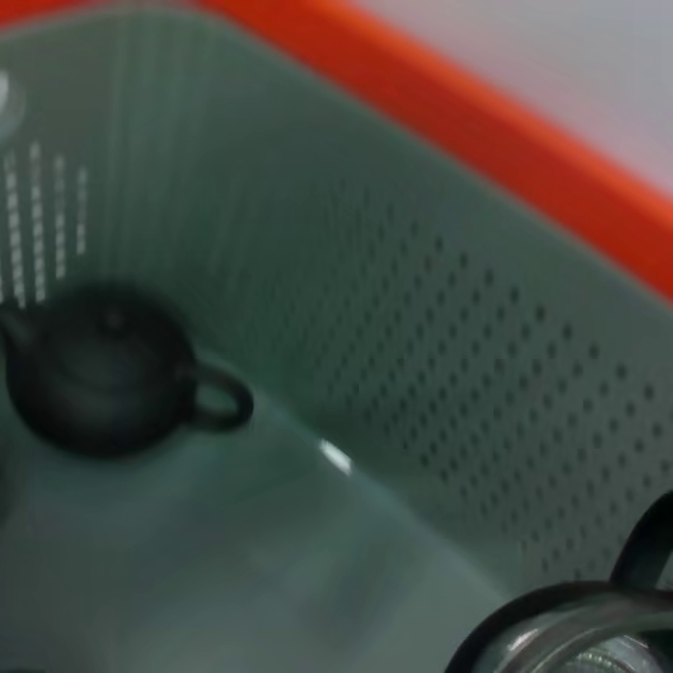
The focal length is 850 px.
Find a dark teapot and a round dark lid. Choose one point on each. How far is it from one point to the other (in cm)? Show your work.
Dark teapot: pixel (104, 372), depth ≈ 34.2 cm
Round dark lid: pixel (110, 337), depth ≈ 34.7 cm
Difference in the image plane ≈ 1.4 cm
Depth difference = 34.7 - 34.2 = 0.5 cm
Total distance = √(difference in the image plane² + depth difference²) = √(1.4² + 0.5²) = 1.5 cm
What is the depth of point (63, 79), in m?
0.30
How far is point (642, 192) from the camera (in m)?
0.24
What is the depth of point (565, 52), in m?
0.27
